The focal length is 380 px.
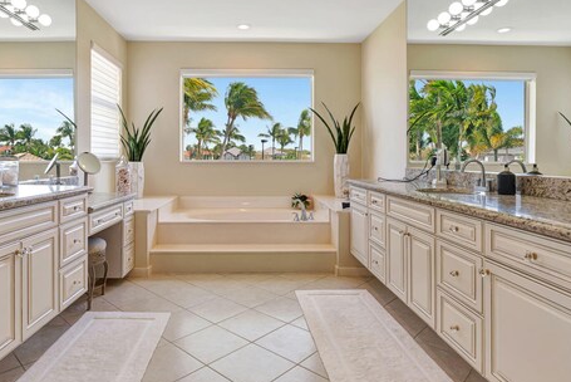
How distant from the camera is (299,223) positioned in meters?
3.73

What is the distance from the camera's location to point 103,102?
358 centimetres

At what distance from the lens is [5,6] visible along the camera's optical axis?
7.35ft

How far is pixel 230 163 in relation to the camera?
457 cm

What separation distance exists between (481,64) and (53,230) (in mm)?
2656

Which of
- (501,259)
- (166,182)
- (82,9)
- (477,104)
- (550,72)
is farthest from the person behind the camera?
(166,182)

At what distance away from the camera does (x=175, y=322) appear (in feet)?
8.01

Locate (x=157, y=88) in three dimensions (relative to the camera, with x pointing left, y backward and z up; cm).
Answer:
(154, -436, 122)

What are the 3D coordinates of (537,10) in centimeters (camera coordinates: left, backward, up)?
(-131, -205, 94)

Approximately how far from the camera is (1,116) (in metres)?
2.21

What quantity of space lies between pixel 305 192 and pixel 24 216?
3317 millimetres

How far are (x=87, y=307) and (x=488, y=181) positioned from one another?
2.79 metres

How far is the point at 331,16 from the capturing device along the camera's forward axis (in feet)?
12.2

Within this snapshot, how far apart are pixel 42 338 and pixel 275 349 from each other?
54.8 inches

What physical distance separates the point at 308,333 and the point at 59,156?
2.23 meters

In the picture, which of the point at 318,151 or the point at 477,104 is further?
the point at 318,151

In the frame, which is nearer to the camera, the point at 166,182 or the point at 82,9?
the point at 82,9

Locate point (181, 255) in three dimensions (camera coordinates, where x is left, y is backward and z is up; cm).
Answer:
(96, -340, -58)

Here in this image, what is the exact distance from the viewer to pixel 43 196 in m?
1.84

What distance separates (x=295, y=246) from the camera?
3672 millimetres

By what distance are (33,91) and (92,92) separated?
90 cm

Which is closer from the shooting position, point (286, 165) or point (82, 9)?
point (82, 9)

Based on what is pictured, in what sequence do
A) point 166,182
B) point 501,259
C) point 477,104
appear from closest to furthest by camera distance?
point 501,259 < point 477,104 < point 166,182
